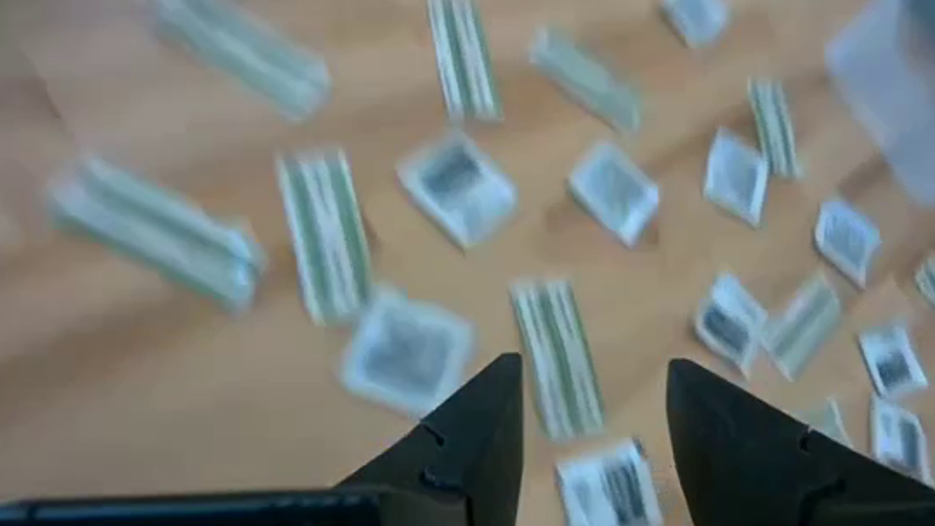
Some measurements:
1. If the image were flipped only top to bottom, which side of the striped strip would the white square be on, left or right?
left
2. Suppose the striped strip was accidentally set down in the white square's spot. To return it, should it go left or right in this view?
right
